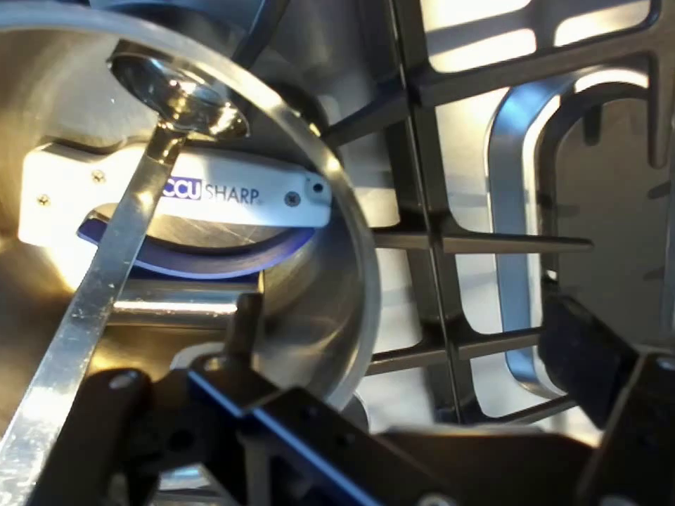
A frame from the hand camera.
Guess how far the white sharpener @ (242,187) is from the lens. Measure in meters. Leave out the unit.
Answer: 0.226
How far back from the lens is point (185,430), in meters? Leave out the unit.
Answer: 0.111
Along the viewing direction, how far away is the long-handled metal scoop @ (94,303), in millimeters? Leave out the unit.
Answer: 186
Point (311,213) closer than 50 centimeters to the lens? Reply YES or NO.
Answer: YES.
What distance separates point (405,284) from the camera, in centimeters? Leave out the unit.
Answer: 33.1
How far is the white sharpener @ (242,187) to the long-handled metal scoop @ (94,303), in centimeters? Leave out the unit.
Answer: 7.9
